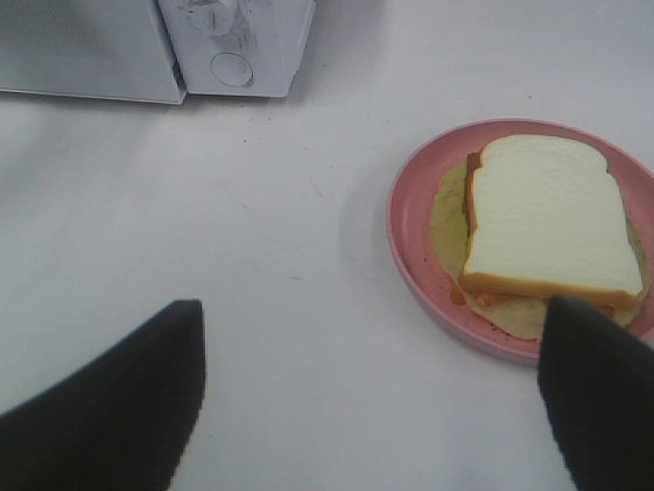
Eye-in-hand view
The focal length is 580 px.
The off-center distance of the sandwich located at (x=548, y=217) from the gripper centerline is 12.5 centimeters right.
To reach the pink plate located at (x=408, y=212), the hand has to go right.
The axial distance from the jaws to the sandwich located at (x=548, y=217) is 25.9 centimeters.
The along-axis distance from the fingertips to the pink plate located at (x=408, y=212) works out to 30.7 centimeters.
